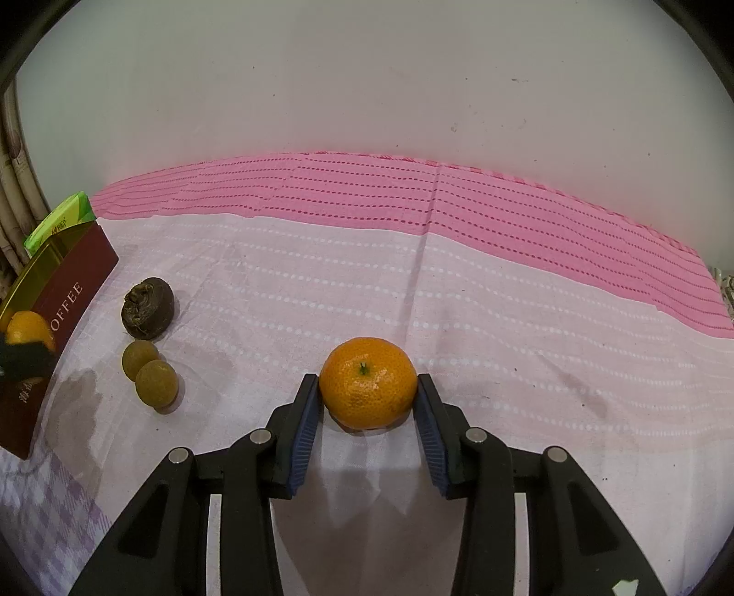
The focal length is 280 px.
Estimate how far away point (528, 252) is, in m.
0.190
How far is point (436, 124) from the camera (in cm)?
25.0
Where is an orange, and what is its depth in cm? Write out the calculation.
Location: (368, 381)
Edge pixels: (319, 383), (416, 383)
Size in the image = 416 - 319 = 97 px
Actual size ≈ 3.8 cm
Depth = focal length · actual size / size in the image = 280 · 3.8 / 97 = 11.0 cm
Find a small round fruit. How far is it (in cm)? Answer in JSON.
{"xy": [156, 381], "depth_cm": 10.8}
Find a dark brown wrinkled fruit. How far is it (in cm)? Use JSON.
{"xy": [149, 303], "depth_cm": 13.6}
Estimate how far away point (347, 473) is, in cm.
10.2
